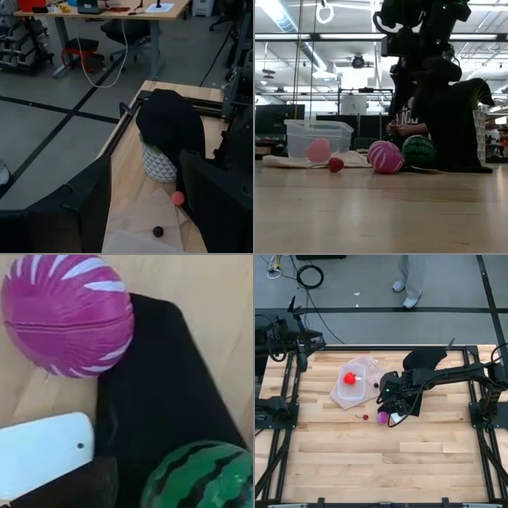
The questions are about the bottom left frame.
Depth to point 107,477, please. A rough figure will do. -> In camera coordinates, point 107,477 has a depth of 10 centimeters.
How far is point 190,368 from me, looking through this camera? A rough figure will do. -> The range from the camera to point 190,368 is 20 centimeters.
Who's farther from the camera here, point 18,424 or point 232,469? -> Seen from the camera, of point 18,424 and point 232,469 the further one is point 18,424.
